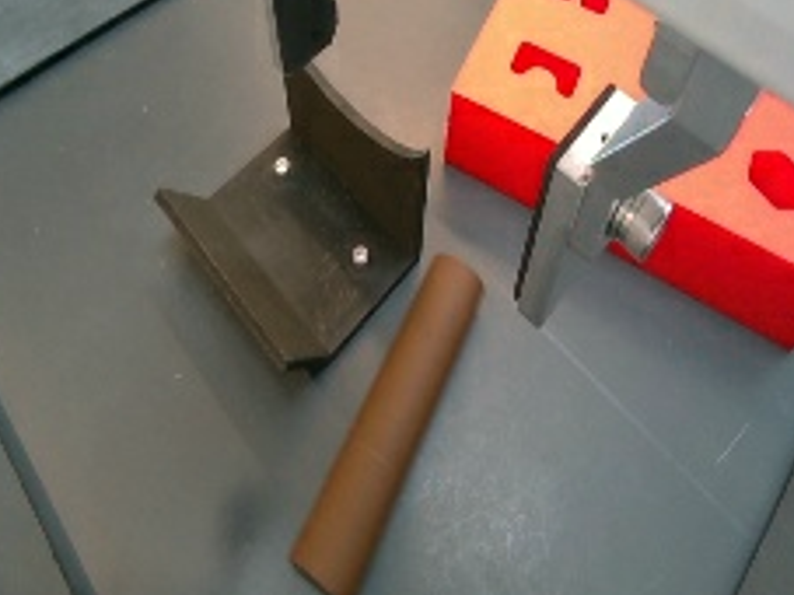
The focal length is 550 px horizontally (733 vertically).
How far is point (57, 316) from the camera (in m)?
0.323
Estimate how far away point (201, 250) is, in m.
0.301
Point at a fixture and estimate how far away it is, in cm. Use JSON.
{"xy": [302, 229], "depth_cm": 34.4}
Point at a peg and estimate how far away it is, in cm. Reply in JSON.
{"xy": [393, 428], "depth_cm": 27.3}
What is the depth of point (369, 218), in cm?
34.9
